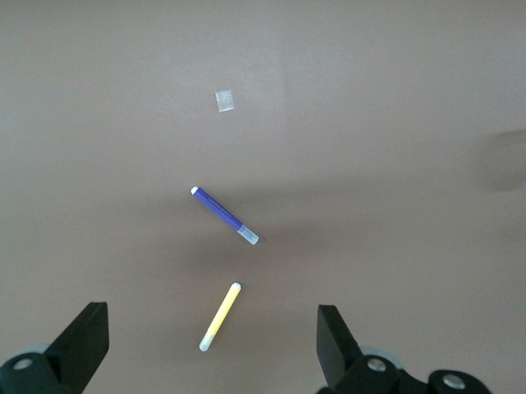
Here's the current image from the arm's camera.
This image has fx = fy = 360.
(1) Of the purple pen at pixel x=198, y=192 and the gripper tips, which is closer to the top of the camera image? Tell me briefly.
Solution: The purple pen at pixel x=198, y=192 is closer to the top edge than the gripper tips.
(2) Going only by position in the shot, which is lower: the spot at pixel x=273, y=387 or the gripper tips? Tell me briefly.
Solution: In the shot, the spot at pixel x=273, y=387 appears lower than the gripper tips.
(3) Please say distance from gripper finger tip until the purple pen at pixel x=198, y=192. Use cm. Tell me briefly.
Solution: 40.2 cm away.
